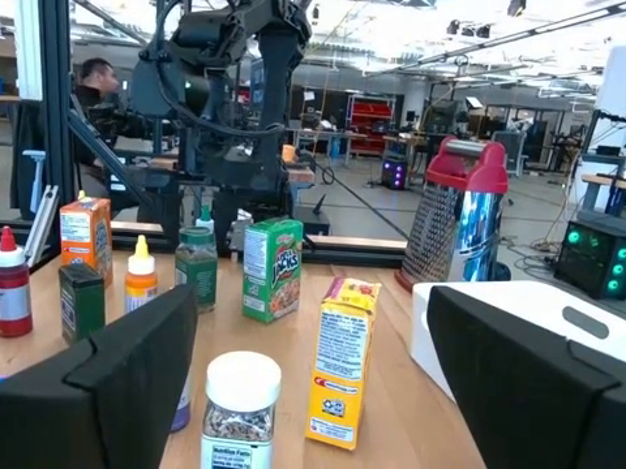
Depth to pixel (367,103), please.
around 194.0 inches
Is pixel (288,282) more distant from the camera than 50 inches? Return a boolean.
false
Tell me if pixel (277,262) is beyond 40 inches from the camera. Return a boolean.
false
Please identify which of pixel (494,67) and pixel (151,328) is nearest the camera.
pixel (151,328)
Can you tell how far pixel (26,336) is from the camera?
around 17.1 inches
what depth is pixel (449,427) at
around 15.4 inches
